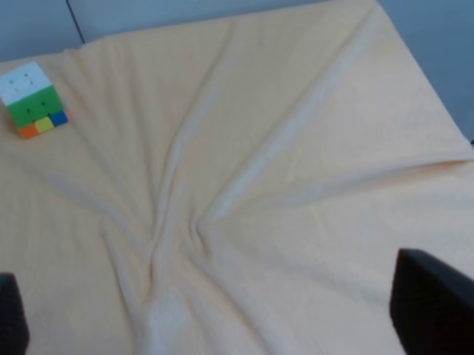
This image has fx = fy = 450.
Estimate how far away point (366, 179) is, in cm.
46.2
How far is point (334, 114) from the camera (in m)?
0.518
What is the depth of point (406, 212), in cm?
43.7
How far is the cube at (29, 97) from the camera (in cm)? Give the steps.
True span ~ 7.6 cm
Edges: (15, 69), (46, 131)
Span in pixels = sqrt((46 - 15)**2 + (131 - 69)**2) = 69 px
Distance = focal length * true span / span in pixels = 450 * 7.6 / 69 = 49.6 cm
